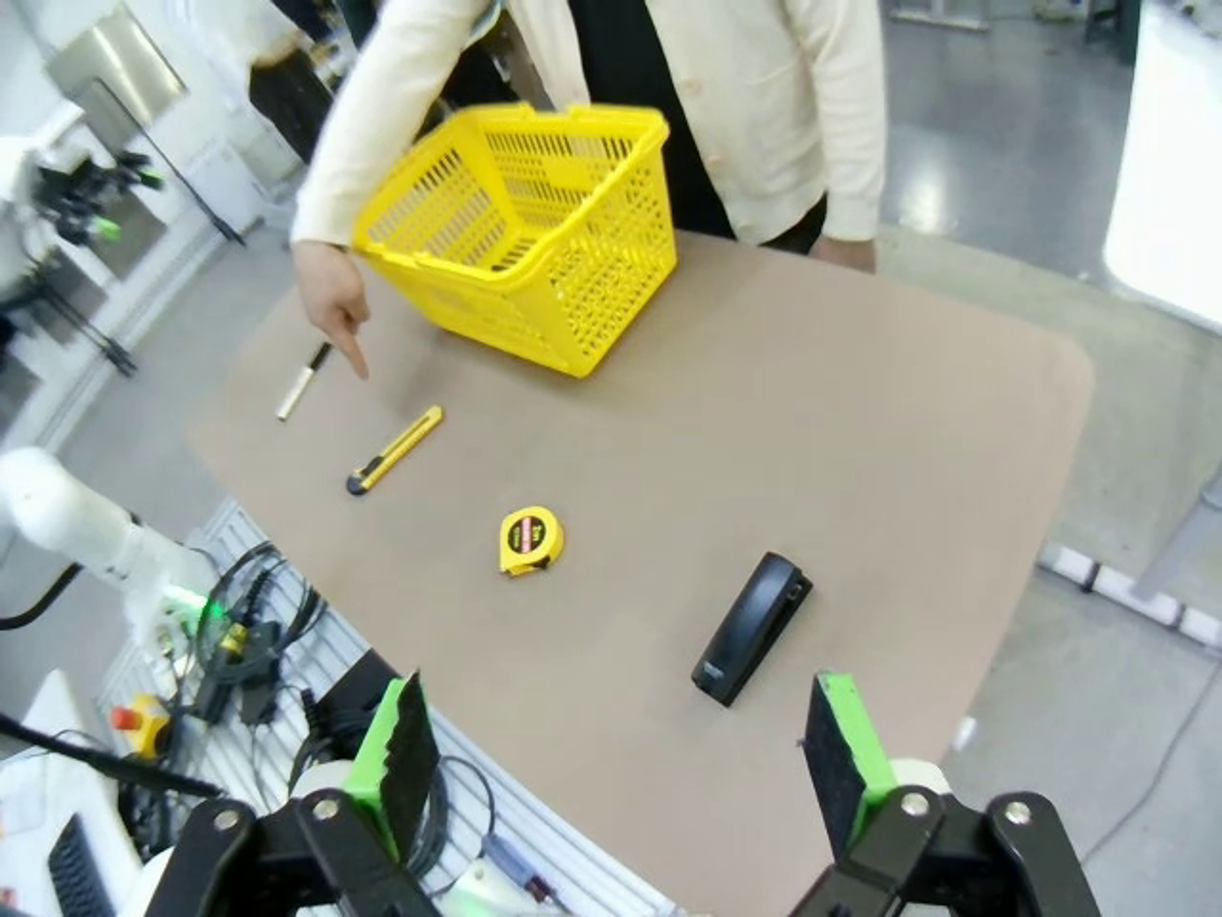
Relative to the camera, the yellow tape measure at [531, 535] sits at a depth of 63.2cm.
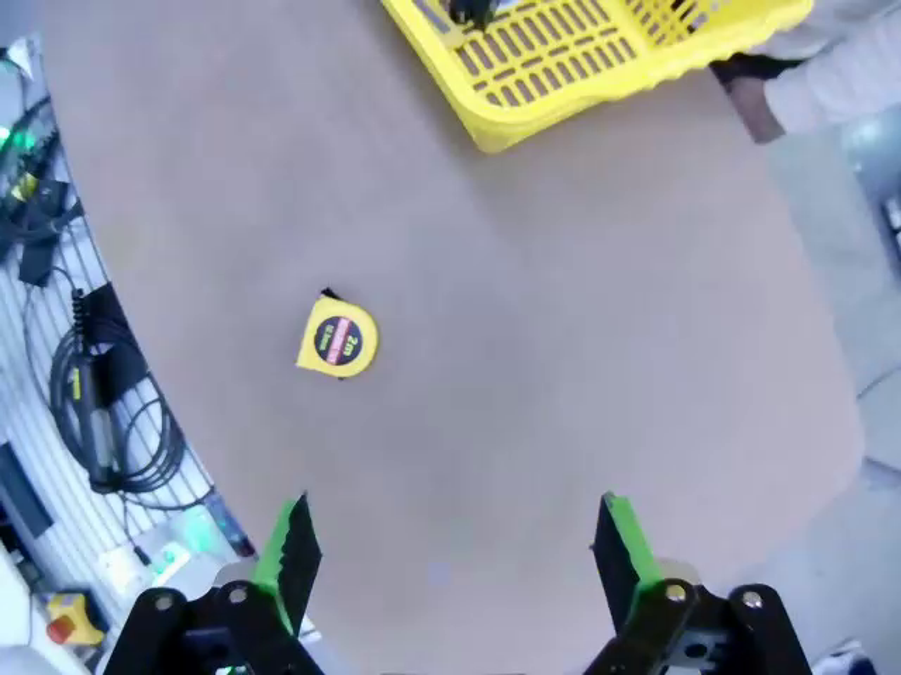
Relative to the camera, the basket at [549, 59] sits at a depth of 38.5cm.
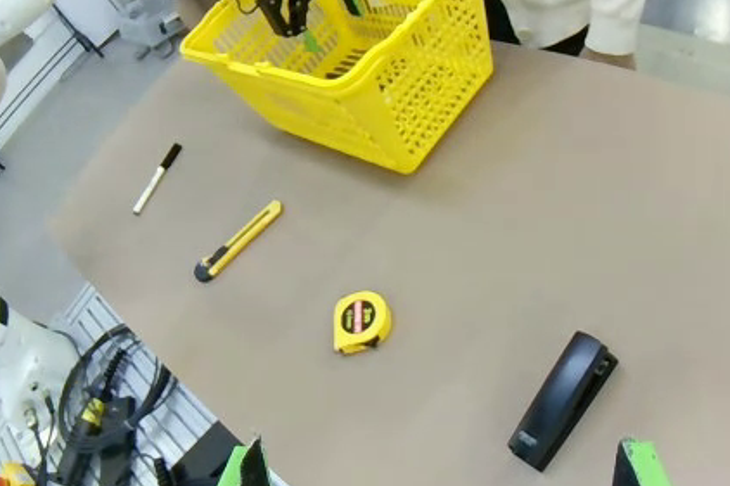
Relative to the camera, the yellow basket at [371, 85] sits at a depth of 58.8cm.
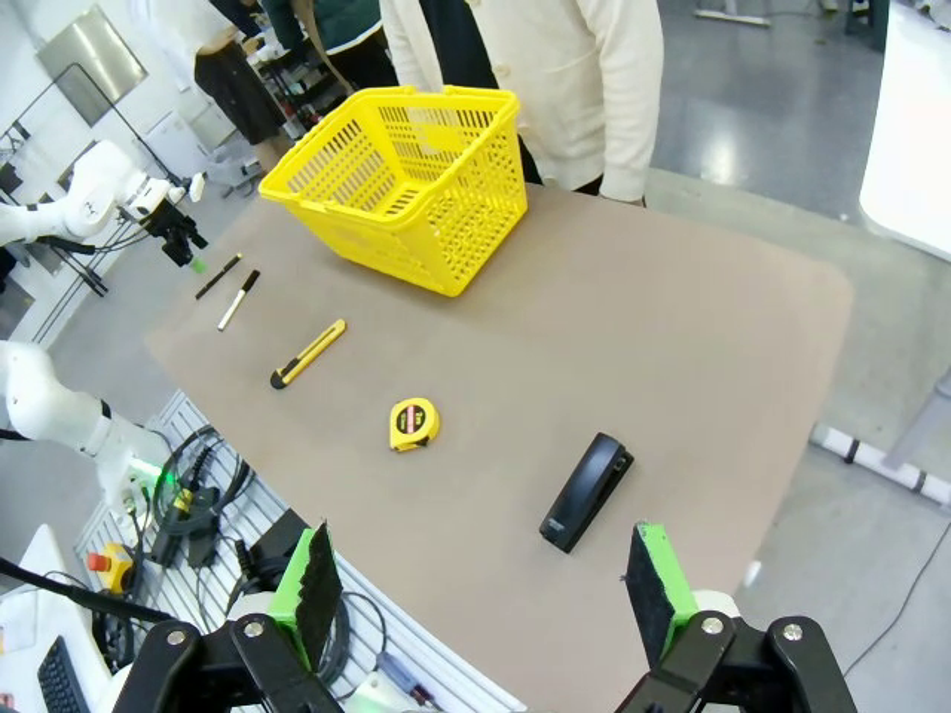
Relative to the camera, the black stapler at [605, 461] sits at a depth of 48.9cm.
